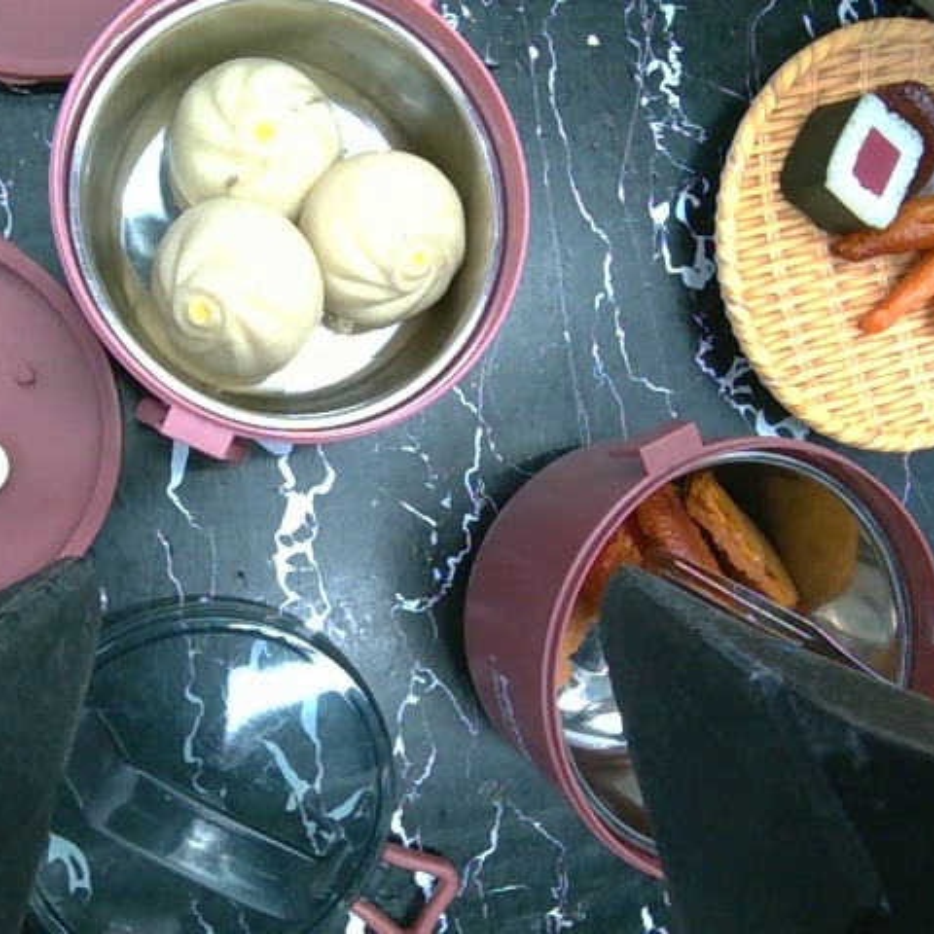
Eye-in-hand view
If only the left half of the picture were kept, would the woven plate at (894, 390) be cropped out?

yes

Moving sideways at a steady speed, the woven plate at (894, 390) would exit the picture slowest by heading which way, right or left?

left

